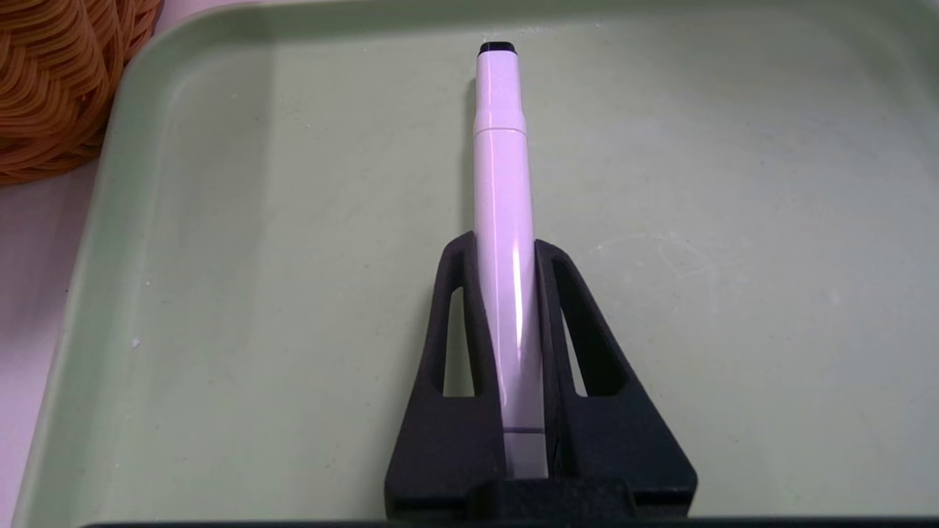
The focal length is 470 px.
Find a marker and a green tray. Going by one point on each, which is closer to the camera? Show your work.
Marker: pixel (500, 134), depth: about 13.2 cm
Green tray: pixel (735, 123), depth: about 15.4 cm
Depths: 13.2 < 15.4
Closer: marker
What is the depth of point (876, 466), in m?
0.112
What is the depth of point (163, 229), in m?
0.137
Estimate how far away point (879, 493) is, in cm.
11.0
